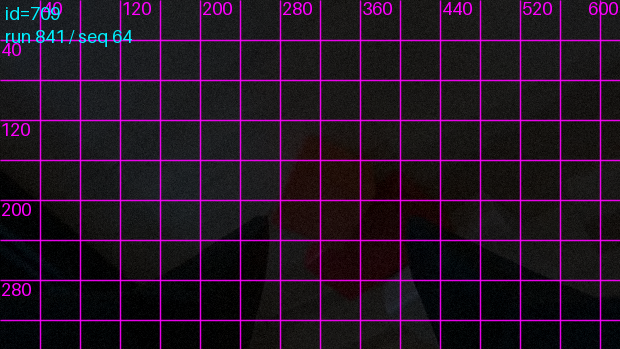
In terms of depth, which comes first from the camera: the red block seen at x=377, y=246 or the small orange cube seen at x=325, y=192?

The small orange cube.

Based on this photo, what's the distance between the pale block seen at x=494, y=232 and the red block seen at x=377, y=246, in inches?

About 1.8 inches.

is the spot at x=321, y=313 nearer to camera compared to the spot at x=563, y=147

No.

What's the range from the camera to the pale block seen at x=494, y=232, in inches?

About 4.5 inches.

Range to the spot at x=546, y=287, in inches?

About 2.4 inches.

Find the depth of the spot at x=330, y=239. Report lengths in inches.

About 4.9 inches.

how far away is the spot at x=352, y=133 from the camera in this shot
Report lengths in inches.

About 5.3 inches.

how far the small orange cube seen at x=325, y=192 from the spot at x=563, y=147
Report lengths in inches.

About 3.8 inches.

